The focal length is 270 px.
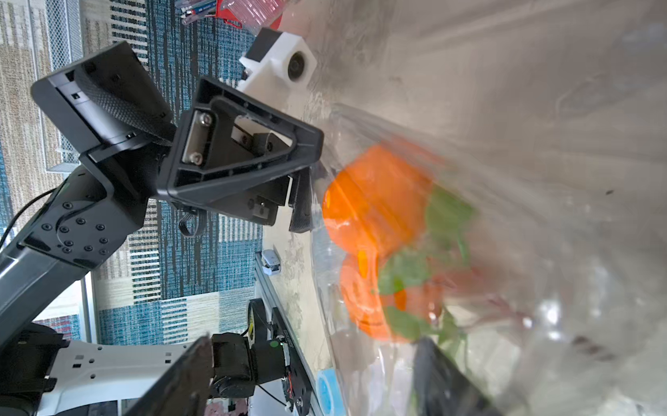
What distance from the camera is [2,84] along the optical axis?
1.430ft

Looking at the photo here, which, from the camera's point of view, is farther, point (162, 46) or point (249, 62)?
point (162, 46)

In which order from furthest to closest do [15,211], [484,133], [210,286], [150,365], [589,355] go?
[210,286] > [15,211] > [150,365] > [484,133] > [589,355]

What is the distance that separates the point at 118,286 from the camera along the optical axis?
62.7 centimetres

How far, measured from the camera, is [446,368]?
80 millimetres

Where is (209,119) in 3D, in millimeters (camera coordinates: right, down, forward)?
(-70, -47, 145)

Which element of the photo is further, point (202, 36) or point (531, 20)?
point (202, 36)

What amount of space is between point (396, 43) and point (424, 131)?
7.9 cm

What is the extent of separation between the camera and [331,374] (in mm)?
337

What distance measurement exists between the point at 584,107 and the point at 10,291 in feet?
1.385

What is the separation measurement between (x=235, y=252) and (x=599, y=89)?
2.467 feet

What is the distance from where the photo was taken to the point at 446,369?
8.0 cm

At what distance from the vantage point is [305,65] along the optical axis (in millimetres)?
222

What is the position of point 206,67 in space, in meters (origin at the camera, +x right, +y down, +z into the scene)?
(-0.292, -0.301, 0.586)

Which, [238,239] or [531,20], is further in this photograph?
[238,239]

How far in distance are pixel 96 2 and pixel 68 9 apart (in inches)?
2.12

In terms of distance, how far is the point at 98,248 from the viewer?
22.9 centimetres

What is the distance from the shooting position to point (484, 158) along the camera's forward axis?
0.559ft

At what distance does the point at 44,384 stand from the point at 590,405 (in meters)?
0.484

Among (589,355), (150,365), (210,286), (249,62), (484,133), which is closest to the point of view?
(589,355)

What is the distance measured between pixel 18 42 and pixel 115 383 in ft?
1.894

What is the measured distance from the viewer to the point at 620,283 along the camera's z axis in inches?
4.80

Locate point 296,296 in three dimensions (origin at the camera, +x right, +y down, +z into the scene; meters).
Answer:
(-0.067, 0.145, 0.475)
